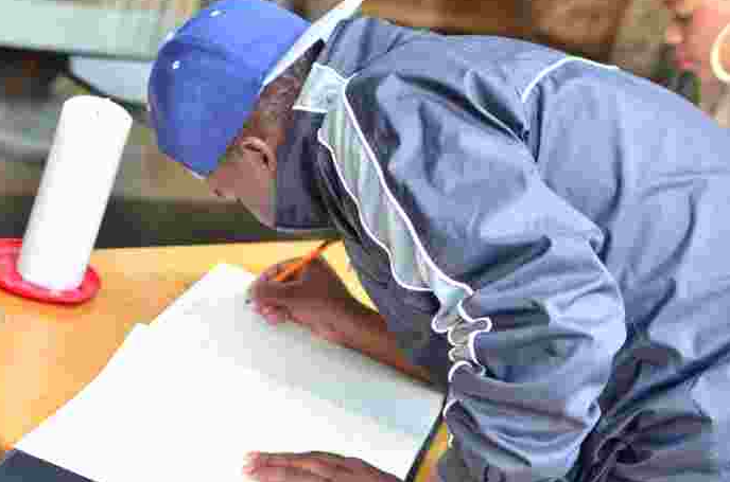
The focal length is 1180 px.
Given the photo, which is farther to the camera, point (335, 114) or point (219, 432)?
point (219, 432)

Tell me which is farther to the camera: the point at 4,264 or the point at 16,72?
the point at 16,72

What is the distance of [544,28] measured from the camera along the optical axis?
8.29 ft

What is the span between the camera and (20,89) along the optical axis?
1688 mm

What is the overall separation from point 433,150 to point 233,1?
30 cm

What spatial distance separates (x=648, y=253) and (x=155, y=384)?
0.52 metres

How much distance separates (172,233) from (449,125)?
119cm

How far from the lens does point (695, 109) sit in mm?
1093

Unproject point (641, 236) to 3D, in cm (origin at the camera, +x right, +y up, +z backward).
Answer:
(23, 0, -97)

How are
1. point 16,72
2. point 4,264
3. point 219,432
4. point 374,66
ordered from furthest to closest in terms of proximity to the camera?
point 16,72
point 4,264
point 219,432
point 374,66

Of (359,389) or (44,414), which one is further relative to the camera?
(359,389)

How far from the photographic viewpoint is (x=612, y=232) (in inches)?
38.2

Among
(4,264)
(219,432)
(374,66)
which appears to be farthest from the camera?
(4,264)

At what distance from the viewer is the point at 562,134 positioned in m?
0.98

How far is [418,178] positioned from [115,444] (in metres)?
0.39

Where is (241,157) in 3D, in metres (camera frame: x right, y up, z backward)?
(-0.12, 0.08, -1.11)

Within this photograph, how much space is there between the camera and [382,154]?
921 mm

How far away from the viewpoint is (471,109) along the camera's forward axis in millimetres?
919

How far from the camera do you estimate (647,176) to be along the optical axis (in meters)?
0.98

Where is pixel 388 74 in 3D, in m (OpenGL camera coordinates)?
(0.02, 0.13, -0.93)

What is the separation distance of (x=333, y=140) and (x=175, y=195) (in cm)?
107

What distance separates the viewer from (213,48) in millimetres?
1050

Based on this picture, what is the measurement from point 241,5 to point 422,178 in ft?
0.97
